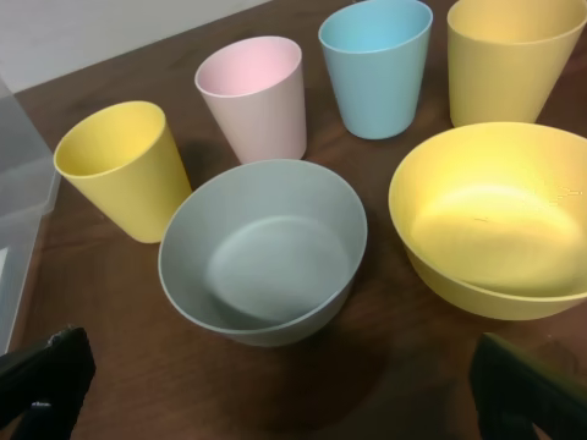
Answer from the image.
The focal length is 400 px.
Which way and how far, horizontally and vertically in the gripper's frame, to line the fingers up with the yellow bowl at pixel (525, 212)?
right by 15.3 centimeters; down by 2.6 centimeters
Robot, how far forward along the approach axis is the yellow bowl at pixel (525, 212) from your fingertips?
approx. 15.2 centimeters
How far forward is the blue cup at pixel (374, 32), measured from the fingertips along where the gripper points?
approx. 26.2 centimeters
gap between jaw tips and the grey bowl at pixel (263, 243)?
approx. 18.1 centimeters
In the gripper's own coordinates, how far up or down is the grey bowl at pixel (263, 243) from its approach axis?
down by 5.9 centimeters
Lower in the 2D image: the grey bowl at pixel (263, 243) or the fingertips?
the fingertips
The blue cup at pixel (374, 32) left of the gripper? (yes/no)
no
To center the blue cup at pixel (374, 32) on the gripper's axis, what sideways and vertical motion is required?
right by 7.4 centimeters; up by 7.5 centimeters
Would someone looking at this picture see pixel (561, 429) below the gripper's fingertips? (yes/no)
yes
